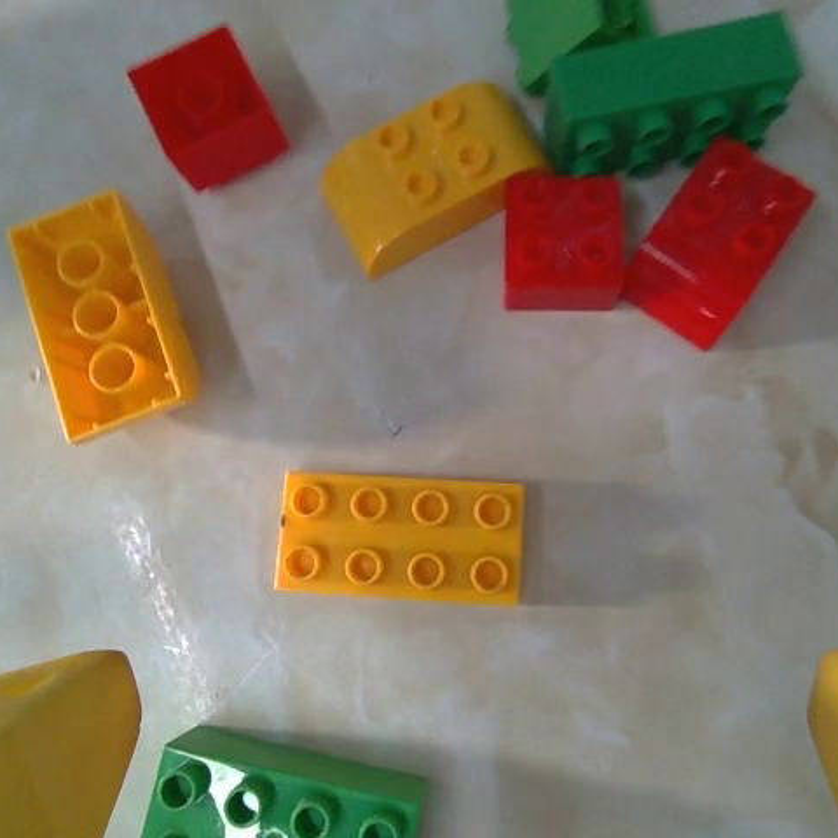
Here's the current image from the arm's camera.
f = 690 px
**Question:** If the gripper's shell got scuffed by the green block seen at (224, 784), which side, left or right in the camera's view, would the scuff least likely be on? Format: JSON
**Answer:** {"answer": "right"}

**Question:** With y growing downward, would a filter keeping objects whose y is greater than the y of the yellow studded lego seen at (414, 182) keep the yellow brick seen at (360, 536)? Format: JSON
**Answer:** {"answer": "yes"}

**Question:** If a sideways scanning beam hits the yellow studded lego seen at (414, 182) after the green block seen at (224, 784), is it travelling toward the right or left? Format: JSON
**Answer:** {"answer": "right"}

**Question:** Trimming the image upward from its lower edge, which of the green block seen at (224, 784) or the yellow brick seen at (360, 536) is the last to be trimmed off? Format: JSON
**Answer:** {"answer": "the yellow brick"}

